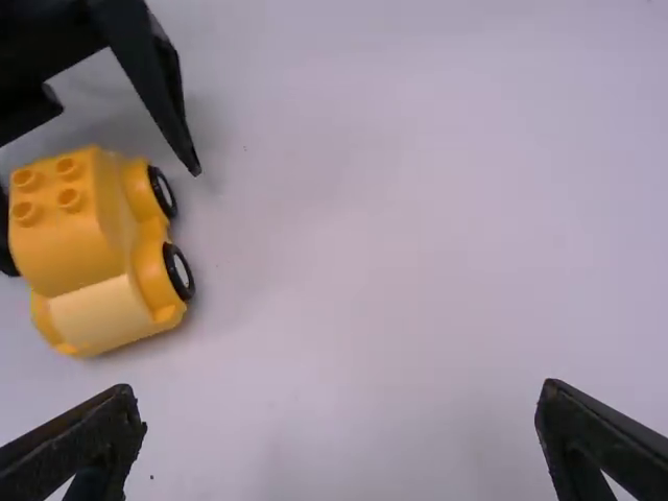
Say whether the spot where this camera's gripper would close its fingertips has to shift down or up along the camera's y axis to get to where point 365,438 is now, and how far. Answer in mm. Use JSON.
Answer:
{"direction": "down", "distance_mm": 38}

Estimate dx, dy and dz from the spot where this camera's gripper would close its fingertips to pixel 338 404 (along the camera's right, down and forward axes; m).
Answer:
(0.001, 0.027, 0.075)

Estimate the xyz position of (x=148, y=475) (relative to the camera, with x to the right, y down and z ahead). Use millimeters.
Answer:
(-74, 87, 161)

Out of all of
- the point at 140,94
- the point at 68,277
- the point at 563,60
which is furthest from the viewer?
the point at 563,60

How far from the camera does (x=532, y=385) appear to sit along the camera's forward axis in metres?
0.17

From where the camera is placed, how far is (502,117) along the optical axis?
23.8 cm

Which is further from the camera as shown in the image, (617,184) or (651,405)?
(617,184)

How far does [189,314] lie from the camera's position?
19.1 centimetres

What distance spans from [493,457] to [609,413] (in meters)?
0.10

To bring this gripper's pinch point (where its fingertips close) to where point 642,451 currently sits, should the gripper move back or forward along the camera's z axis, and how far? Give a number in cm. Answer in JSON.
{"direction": "back", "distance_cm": 3.2}

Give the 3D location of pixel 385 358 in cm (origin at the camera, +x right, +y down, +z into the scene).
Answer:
(2.2, 4.5, 17.7)

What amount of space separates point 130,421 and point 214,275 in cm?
11.2

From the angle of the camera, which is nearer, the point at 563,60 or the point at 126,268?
the point at 126,268

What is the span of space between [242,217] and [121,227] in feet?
0.21

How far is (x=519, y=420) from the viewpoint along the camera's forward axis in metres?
0.16

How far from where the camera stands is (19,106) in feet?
0.68

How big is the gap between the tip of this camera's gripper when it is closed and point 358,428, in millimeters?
79

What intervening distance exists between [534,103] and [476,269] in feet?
0.39

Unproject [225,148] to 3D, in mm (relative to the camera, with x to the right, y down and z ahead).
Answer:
(-64, -62, 238)

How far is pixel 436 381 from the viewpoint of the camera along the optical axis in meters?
0.17

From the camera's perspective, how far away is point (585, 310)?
0.600ft

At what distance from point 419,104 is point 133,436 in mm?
224

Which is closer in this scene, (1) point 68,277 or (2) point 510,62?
(1) point 68,277

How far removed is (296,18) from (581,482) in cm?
31.2

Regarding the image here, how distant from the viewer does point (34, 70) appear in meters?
0.19

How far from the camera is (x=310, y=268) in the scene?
19.9 centimetres

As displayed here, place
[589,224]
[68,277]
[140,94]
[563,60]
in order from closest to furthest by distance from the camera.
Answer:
[68,277] < [140,94] < [589,224] < [563,60]
